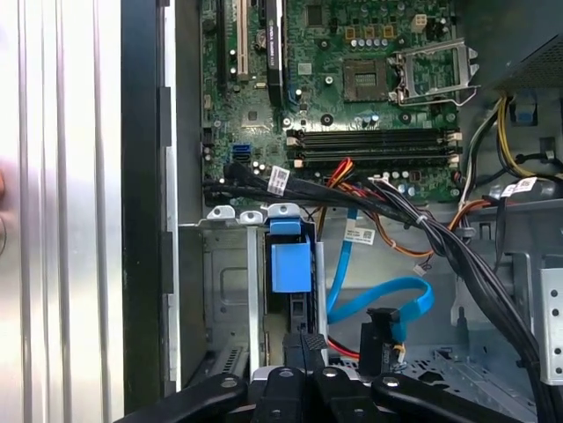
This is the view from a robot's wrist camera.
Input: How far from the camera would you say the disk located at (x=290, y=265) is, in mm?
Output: 190 mm
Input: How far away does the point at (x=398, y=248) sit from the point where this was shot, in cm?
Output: 32.4 cm
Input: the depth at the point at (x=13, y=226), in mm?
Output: 355 mm
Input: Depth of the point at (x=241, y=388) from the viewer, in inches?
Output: 3.9 in
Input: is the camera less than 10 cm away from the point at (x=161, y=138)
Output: no
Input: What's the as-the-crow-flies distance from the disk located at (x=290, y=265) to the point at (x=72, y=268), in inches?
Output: 10.7 in
